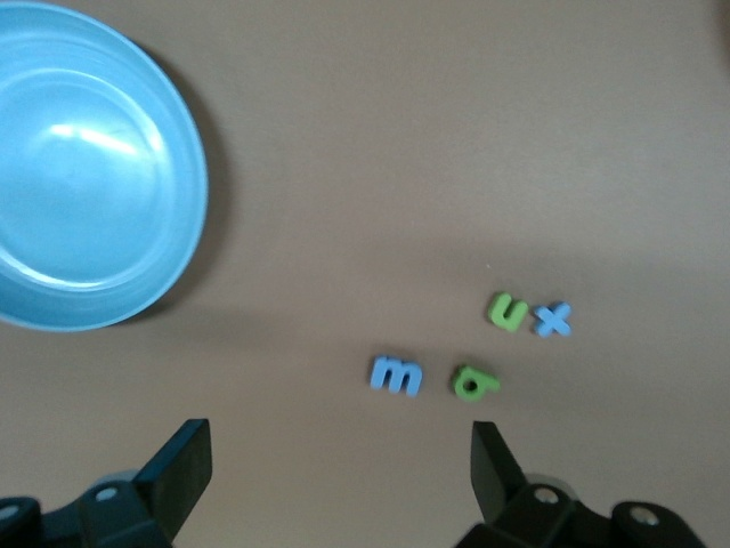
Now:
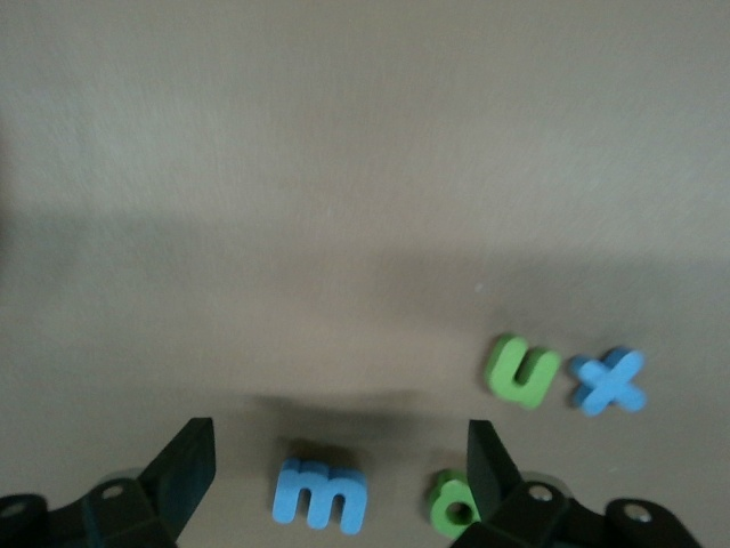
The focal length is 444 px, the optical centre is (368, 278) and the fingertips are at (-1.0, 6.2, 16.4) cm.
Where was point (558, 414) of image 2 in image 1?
[525, 335]
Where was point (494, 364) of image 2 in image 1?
[493, 307]
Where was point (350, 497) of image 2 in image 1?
[413, 375]
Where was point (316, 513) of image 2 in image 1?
[394, 384]
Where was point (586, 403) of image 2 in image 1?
[540, 330]
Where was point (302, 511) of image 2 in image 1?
[386, 382]
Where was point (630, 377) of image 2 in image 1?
[564, 317]
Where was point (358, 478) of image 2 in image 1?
[417, 365]
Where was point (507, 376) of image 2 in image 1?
[499, 313]
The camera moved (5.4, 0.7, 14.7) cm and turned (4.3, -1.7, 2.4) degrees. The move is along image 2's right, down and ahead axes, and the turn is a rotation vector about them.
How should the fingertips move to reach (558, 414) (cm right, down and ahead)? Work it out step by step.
Same point in image 1: (525, 335)
Lens distortion: small
With the camera's turn undone = (525, 335) rotated by (-4.3, 1.7, -2.4) degrees = (545, 363)
Disparity in y = 363 − 414 = -51 px
Pixels from centre = 363 − 278 = 85 px
Depth = (focal length × move down − pixels from centre × move ahead) ÷ disparity = (444 × 0.7 − 85 × 14.7) ÷ (-51) = (310.8 − 1249.5) ÷ (-51) = -938.7 ÷ (-51) = 18.4 cm
Right of the camera = (x − centre x) × depth ÷ focal length = (558 − 368) × 18.4 ÷ 444 = 7.9 cm
Down from the camera = (y − centre y) × depth ÷ focal length = (414 − 278) × 18.4 ÷ 444 = 5.6 cm
Offset = (right, down, depth) − fingertips = (7.9, 5.6, 18.4) − (-1.0, 6.2, 16.4) = (8.9, -0.6, 2.0) cm
Is that point where the fingertips would close? no
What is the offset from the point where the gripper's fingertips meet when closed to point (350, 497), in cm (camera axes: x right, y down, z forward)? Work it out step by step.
Same point in image 1: (413, 375)
Lens distortion: small
With the camera's turn undone = (413, 375) rotated by (-4.3, 1.7, -2.4) degrees = (432, 409)
Disparity in y = 409 − 497 = -88 px
Pixels from centre = 409 − 278 = 131 px
Depth = (focal length × move down − pixels from centre × move ahead) ÷ disparity = (444 × 0.7 − 131 × 14.7) ÷ (-88) = (310.8 − 1925.7) ÷ (-88) = -1614.9 ÷ (-88) = 18.4 cm
Right of the camera = (x − centre x) × depth ÷ focal length = (350 − 368) × 18.4 ÷ 444 = -0.7 cm
Down from the camera = (y − centre y) × depth ÷ focal length = (497 − 278) × 18.4 ÷ 444 = 9.1 cm
Offset = (right, down, depth) − fingertips = (-0.7, 9.1, 18.4) − (-1.0, 6.2, 16.4) = (0.3, 2.9, 2.0) cm
Is that point where the fingertips would close? no
